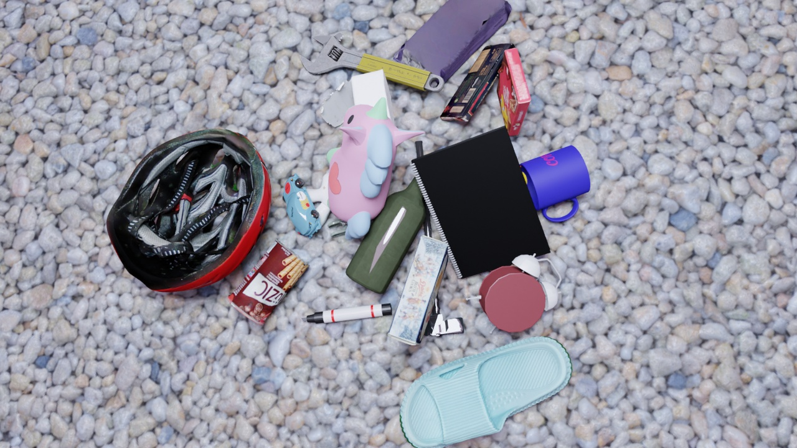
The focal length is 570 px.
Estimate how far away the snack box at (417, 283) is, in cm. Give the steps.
Edge pixels: (436, 239), (403, 342)
Physical span across the view ≈ 15.8 cm
Apparent span = √((436 − 403)² + (342 − 239)²) = 108 px
Depth = focal length × physical span / apparent span = 570 × 15.8 / 108 = 83.4 cm
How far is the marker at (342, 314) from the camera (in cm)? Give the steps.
Edge pixels: (303, 320), (392, 308)
Physical span across the view ≈ 14.3 cm
Apparent span = √((392 − 303)² + (320 − 308)²) = 90 px
Depth = focal length × physical span / apparent span = 570 × 14.3 / 90 = 90.6 cm
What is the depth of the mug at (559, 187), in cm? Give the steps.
Edge pixels: (548, 153), (572, 217)
Physical span across the view ≈ 10.8 cm
Apparent span = √((572 − 548)² + (217 − 153)²) = 68 px
Depth = focal length × physical span / apparent span = 570 × 10.8 / 68 = 90.5 cm
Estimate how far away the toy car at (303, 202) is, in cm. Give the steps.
Edge pixels: (287, 178), (314, 234)
Physical span across the view ≈ 10.2 cm
Apparent span = √((314 − 287)² + (234 − 178)²) = 62 px
Depth = focal length × physical span / apparent span = 570 × 10.2 / 62 = 93.8 cm
